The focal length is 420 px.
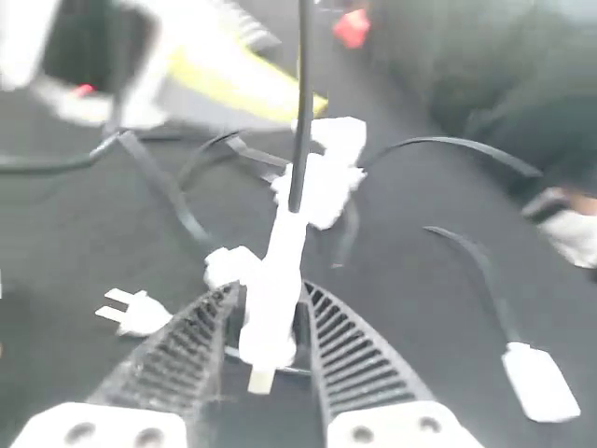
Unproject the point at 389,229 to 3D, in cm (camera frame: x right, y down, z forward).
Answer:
(8.3, 1.0, 36.6)

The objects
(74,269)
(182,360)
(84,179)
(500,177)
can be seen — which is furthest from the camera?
(500,177)

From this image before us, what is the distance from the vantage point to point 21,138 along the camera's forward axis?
30.4cm

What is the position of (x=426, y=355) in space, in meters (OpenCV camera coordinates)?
(0.095, 0.098, 0.303)

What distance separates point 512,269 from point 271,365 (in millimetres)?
338

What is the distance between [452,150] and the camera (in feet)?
1.550

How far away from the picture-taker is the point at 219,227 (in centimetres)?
31.0

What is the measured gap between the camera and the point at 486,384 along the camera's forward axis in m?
0.304

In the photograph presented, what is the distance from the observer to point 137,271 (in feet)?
0.888

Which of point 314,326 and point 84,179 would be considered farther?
point 84,179

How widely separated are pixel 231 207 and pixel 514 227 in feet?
0.939

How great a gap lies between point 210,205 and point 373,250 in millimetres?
135

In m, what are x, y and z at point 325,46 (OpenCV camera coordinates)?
(0.039, -0.211, 0.522)

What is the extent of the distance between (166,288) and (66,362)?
6.7 cm

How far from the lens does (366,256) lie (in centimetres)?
33.9

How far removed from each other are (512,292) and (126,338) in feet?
1.020

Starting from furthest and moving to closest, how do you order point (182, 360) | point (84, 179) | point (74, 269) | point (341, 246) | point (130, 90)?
1. point (341, 246)
2. point (84, 179)
3. point (74, 269)
4. point (130, 90)
5. point (182, 360)

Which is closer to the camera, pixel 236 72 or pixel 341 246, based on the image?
pixel 236 72

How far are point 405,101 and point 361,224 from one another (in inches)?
8.58

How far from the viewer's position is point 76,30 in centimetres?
12.1

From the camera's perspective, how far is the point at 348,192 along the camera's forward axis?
37.7cm

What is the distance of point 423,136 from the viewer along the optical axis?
1.543ft

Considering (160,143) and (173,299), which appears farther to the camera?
(160,143)
